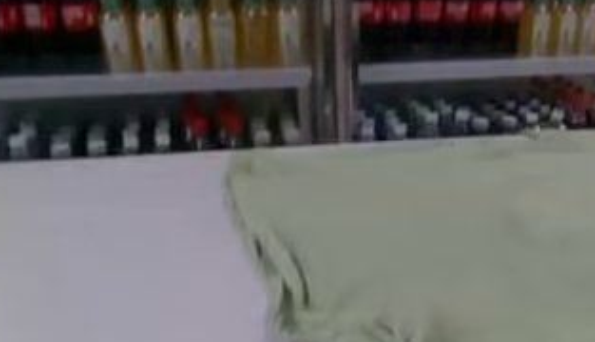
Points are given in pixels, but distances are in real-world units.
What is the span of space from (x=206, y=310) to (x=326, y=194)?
19.6cm

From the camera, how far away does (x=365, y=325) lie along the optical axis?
0.34m

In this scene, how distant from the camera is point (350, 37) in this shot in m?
1.32

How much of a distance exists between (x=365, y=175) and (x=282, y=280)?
21.9 cm

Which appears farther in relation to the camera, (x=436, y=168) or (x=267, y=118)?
(x=267, y=118)

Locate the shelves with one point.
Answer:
(88,82)

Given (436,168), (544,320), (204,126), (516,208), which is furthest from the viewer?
(204,126)

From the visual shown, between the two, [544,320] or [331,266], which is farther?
[331,266]

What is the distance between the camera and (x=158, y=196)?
0.55 m

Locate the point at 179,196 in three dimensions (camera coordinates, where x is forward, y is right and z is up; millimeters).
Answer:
(549, -98, -23)

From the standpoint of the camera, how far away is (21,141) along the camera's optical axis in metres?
1.41

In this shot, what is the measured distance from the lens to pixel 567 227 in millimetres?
466

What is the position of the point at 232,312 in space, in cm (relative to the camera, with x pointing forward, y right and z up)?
(38.0, -3.8, -8.6)

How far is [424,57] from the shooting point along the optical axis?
1.51 meters

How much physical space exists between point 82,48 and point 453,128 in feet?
2.81

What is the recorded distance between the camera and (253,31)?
1.42 meters

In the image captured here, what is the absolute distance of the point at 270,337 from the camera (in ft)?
1.17

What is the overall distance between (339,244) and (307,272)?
0.05 meters
